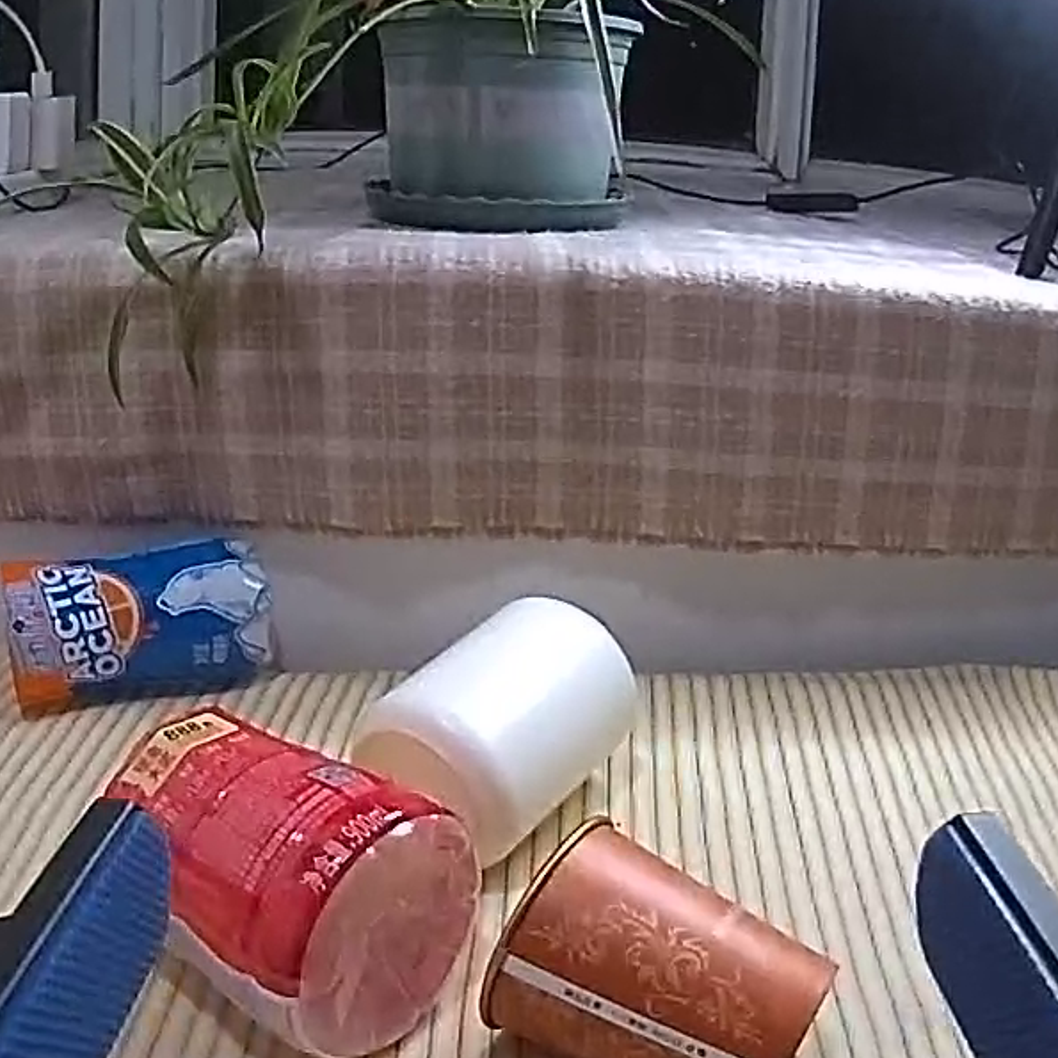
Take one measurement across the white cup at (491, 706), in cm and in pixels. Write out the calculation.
Actual size ≈ 6.7 cm
Opposite edges: (437, 653), (573, 788)
Apparent size = √((573 - 437)² + (788 - 653)²) = 192 px
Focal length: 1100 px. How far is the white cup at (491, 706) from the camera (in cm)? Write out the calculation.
Depth = focal length × actual size / apparent size = 1100 × 6.7 / 192 = 38.4 cm
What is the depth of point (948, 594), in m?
0.527
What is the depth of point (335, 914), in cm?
26.3
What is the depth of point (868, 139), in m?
1.165
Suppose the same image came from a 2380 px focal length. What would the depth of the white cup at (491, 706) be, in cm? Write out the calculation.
Depth = focal length × actual size / apparent size = 2380 × 6.7 / 192 = 83.1 cm
